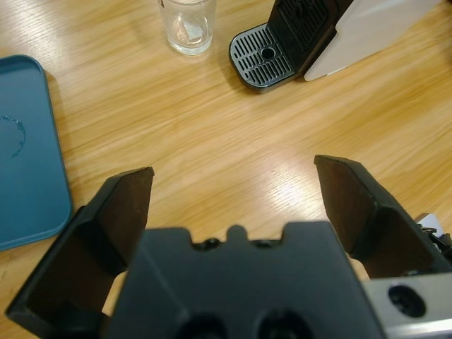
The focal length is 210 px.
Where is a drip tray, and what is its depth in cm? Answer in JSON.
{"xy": [258, 56], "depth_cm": 29.1}
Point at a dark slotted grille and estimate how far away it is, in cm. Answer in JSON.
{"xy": [305, 15], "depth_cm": 23.4}
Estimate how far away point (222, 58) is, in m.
0.309
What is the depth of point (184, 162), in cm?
28.7
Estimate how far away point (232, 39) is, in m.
0.286
